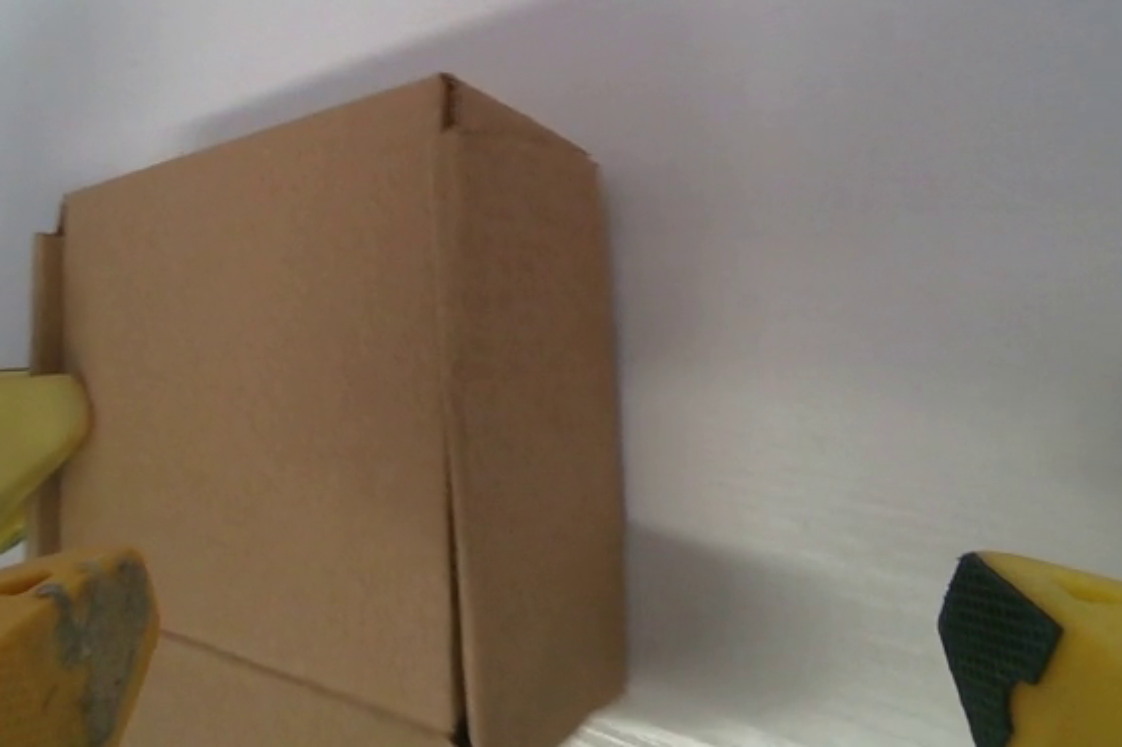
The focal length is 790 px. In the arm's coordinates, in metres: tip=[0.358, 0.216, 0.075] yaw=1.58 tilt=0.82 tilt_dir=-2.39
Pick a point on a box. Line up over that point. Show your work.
Box: at (333, 324)
Where the gripper would land: (739, 527)
Error right in the picture ≈ -0.056 m
Error up in the picture ≈ 0.036 m
Picture right, in the arm's axes = (cos(yaw), sin(yaw)) = (cos(1.58), sin(1.58)) = (-0.009, 1.000)
Picture up, in the arm's axes = (-sin(yaw), cos(yaw)) = (-1.000, -0.009)
Move = error right × picture right + error up × picture up = -0.056 × (-0.009, 1.000) + 0.036 × (-1.000, -0.009) = (-0.035, -0.056) m
Goal = tip + move = (0.358, 0.216) + (-0.035, -0.056) = (0.323, 0.160) m
Length of the move = √((-0.035)² + (-0.056)²) = 0.066 m
Lined up to begin with (within 0.02 m)? 0.066 ≥ 0.02, so no
